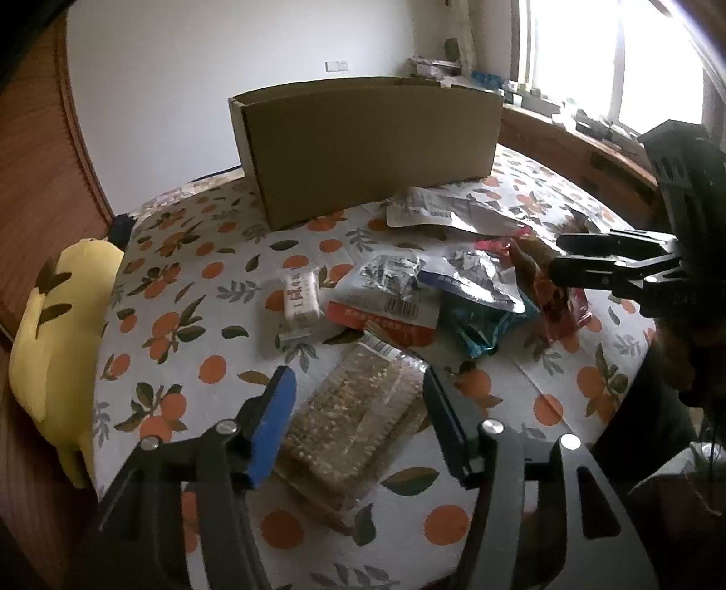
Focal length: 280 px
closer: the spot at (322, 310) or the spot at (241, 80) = spot at (322, 310)
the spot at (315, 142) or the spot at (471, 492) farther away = spot at (315, 142)
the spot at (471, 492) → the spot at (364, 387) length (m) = 0.077
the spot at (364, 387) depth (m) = 0.126
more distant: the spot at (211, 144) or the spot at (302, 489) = spot at (211, 144)
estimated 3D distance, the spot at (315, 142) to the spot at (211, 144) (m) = 1.884
